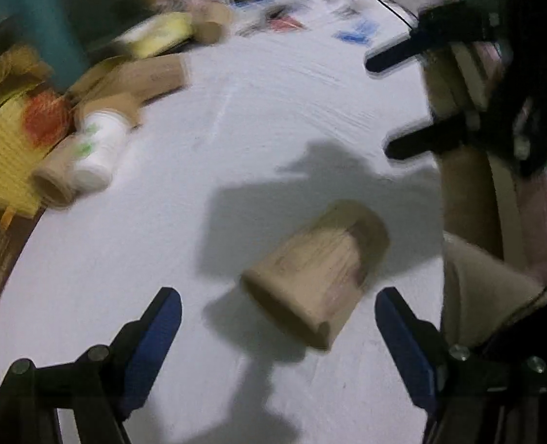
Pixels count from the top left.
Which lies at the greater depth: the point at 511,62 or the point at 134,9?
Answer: the point at 134,9
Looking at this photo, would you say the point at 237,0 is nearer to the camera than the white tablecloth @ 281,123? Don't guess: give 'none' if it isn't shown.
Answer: no
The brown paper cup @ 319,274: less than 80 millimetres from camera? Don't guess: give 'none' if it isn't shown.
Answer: no
